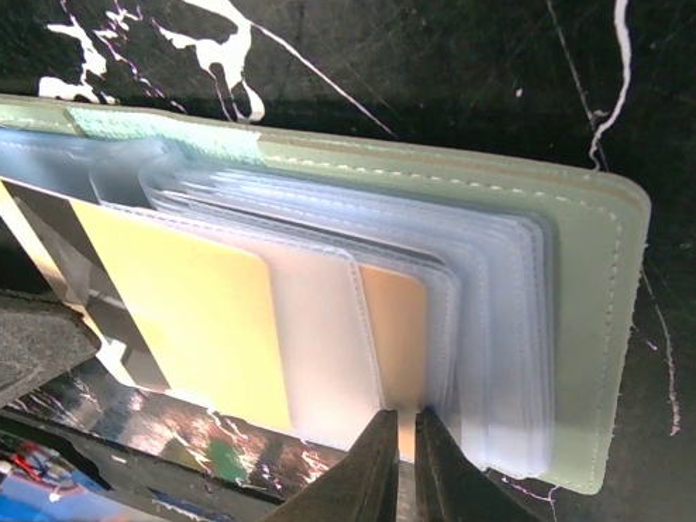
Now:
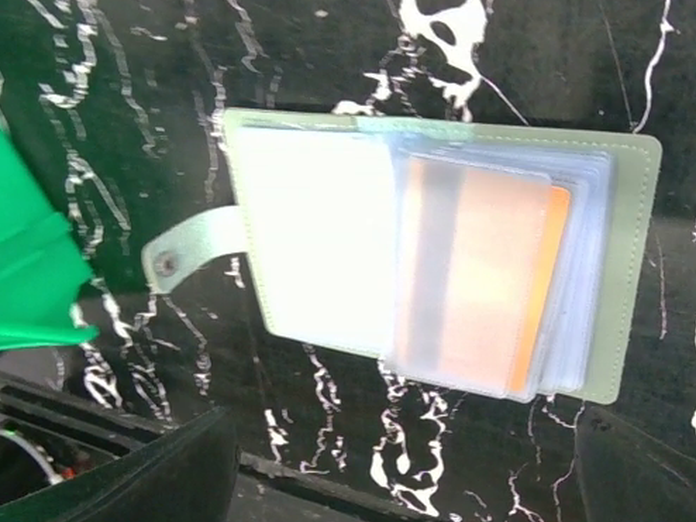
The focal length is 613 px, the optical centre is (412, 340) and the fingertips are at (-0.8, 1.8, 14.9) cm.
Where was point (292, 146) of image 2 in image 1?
out of view
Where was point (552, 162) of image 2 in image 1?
[414, 227]
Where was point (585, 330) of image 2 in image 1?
[540, 423]
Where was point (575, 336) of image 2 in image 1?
[524, 435]
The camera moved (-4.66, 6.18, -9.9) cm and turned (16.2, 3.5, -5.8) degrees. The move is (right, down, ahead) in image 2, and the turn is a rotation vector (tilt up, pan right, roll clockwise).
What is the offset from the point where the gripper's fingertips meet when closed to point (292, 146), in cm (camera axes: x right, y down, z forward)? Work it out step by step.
Same point in image 1: out of view, so can't triangulate
Depth: about 22.1 cm
Right of the camera = (x - centre x) * depth / focal length = (292 - 412) * 22.1 / 613 = -4.3 cm
Down from the camera = (y - centre y) * depth / focal length = (146 - 340) * 22.1 / 613 = -7.0 cm
From the fingertips = (right, down, depth) - fingertips = (-4.3, -7.0, 22.1) - (-0.8, 1.8, 14.9) = (-3.5, -8.8, 7.2) cm
Would closing now pinch that exact spot? no
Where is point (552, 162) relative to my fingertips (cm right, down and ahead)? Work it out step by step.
Same point in image 1: (414, 227)
Lens distortion: small
Corrected for the turn = (414, 227) rotated by (-16.2, -3.5, 5.8) degrees = (379, 400)
Parallax in y = 400 - 162 = 238 px
Pixels from centre = 400 - 340 = 60 px
Depth = (focal length * move down - pixels from centre * move ahead) / parallax = (613 * 6.18 - 60 * (-9.9)) / 238 = (3788.34 - (-594)) / 238 = 4382.34 / 238 = 18.4 cm
Right of the camera = (x - centre x) * depth / focal length = (552 - 412) * 18.4 / 613 = 4.2 cm
Down from the camera = (y - centre y) * depth / focal length = (162 - 340) * 18.4 / 613 = -5.3 cm
From the fingertips = (right, down, depth) - fingertips = (4.2, -5.3, 18.4) - (-0.8, 1.8, 14.9) = (5.0, -7.1, 3.5) cm
Would closing now pinch that exact spot? no
